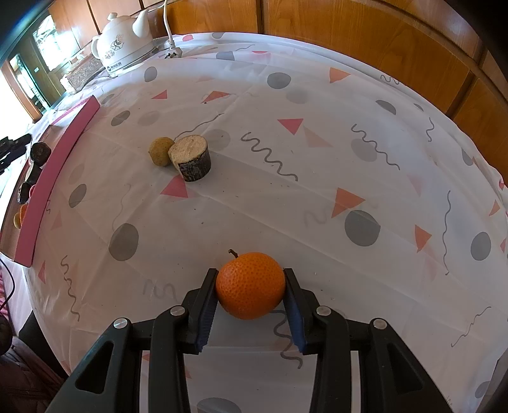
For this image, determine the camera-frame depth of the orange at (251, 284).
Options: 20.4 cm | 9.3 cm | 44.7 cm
9.3 cm
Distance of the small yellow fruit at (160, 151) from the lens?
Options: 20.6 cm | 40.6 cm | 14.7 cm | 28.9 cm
14.7 cm
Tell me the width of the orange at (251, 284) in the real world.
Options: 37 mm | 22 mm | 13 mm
37 mm
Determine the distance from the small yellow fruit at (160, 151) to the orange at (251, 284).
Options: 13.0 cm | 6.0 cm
13.0 cm
